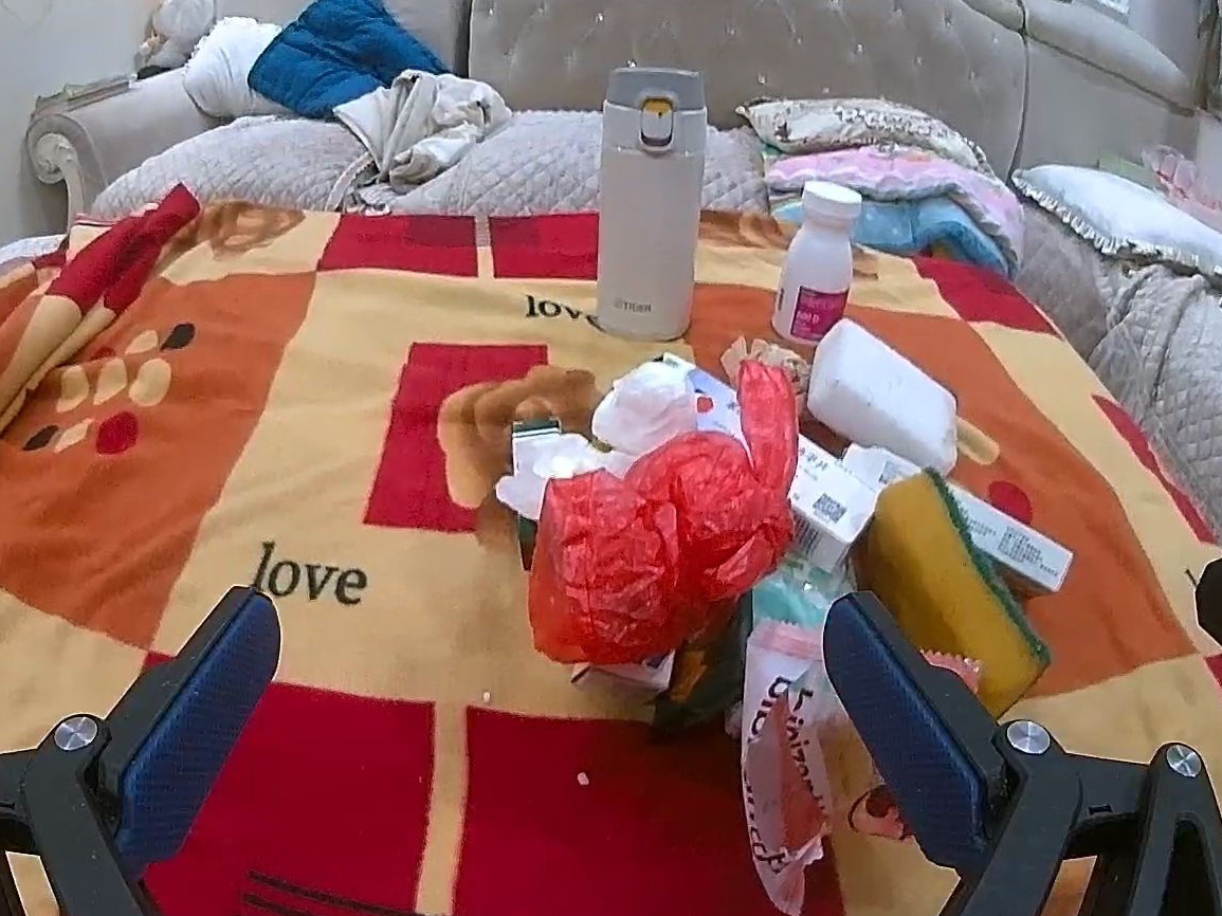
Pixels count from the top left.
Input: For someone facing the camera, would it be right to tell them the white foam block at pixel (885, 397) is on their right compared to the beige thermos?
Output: No
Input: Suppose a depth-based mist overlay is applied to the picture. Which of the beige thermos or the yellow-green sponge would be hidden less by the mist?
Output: The yellow-green sponge
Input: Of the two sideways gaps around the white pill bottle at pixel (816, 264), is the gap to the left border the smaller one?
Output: No
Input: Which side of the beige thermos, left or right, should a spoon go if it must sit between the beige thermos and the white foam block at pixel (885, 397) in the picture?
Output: Right
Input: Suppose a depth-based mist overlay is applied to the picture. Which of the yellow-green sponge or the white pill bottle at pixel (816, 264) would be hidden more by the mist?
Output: The white pill bottle
